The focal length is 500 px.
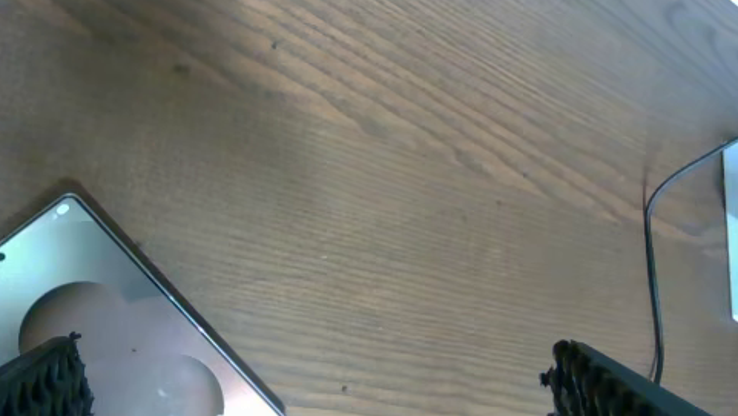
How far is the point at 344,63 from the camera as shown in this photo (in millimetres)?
318

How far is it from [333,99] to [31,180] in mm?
172

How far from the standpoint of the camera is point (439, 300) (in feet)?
1.116

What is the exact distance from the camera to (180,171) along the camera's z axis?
0.825ft

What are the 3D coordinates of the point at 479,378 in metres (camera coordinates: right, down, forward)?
(0.075, 0.117, 0.352)

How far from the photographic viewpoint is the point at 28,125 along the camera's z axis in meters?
0.214

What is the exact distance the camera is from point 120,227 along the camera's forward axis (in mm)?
232

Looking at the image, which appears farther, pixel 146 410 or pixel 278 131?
pixel 278 131

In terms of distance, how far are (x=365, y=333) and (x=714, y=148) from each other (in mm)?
515

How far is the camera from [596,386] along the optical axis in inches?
3.52

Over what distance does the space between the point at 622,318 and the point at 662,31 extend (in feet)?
1.076

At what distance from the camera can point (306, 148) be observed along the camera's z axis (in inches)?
11.63

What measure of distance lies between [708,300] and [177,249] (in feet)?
1.783

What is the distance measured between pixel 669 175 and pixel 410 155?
0.341 m

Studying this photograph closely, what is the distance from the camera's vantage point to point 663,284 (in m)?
0.499

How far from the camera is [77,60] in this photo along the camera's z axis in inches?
9.00

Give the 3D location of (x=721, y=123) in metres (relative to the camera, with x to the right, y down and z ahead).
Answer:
(0.418, -0.101, 0.619)

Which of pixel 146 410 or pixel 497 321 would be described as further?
pixel 497 321

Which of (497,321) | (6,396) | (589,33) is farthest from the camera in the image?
(589,33)

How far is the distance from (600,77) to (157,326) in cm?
44.4

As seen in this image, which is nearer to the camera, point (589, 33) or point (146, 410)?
point (146, 410)

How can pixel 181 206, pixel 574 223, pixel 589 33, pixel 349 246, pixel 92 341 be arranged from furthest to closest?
pixel 589 33 → pixel 574 223 → pixel 349 246 → pixel 181 206 → pixel 92 341

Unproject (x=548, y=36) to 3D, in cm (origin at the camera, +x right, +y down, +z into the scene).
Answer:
(15.6, -15.1, 44.5)
